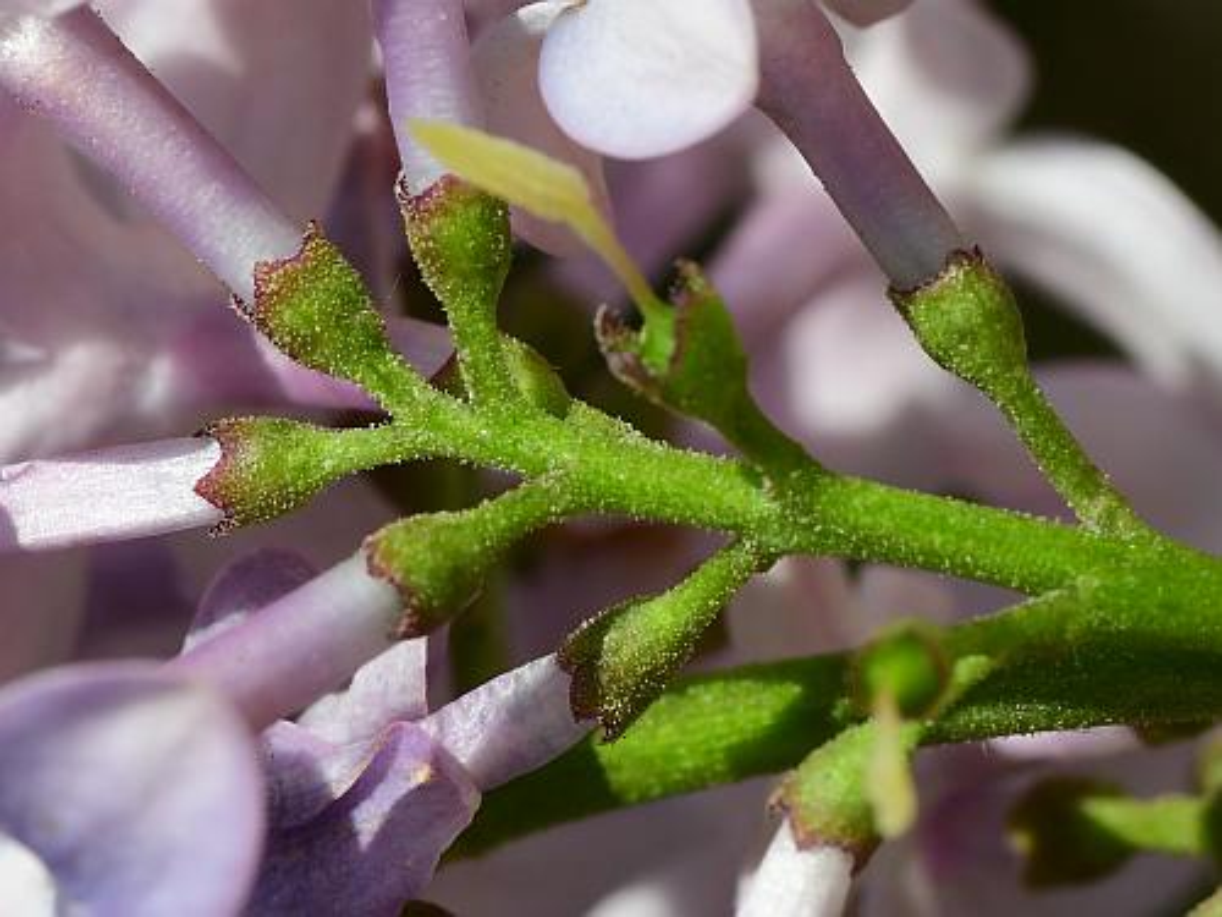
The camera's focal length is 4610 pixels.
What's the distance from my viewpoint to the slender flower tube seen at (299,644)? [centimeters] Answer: Somewhere near 7.1 cm.
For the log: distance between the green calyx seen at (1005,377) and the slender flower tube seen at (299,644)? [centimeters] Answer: Around 1.2 cm, point to point.
